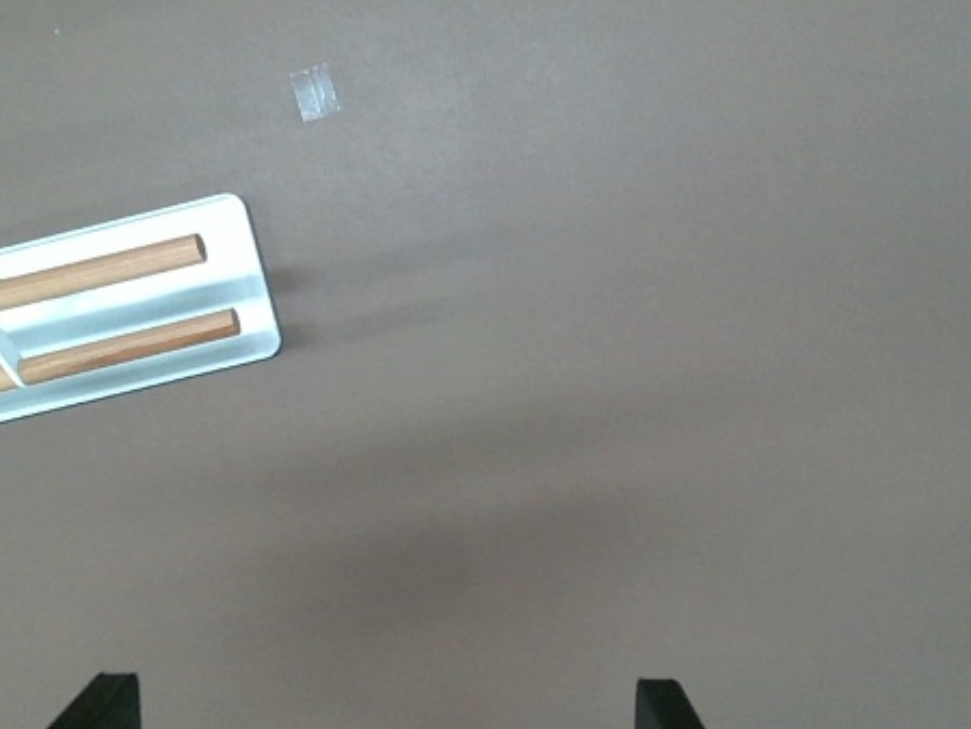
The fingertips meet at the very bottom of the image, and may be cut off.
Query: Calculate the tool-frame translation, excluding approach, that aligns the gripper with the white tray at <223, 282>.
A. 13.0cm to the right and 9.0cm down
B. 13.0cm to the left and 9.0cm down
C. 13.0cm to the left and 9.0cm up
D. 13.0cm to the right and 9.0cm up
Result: C.
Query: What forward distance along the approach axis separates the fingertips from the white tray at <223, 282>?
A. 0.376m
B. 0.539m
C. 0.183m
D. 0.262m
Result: A.
